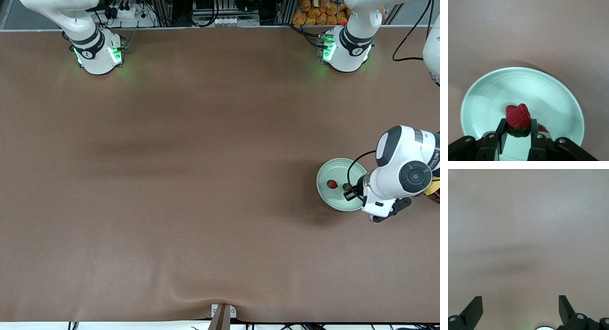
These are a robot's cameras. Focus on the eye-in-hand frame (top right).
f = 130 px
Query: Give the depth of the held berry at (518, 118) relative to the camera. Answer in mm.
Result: 140 millimeters
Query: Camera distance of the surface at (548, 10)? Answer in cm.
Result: 17.9 centimeters
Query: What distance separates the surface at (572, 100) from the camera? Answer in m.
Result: 0.186 meters
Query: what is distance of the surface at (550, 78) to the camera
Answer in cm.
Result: 17.9 centimeters
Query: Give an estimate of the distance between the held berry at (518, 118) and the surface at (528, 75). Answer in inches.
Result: 2.9 inches
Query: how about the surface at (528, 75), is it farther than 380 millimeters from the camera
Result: no
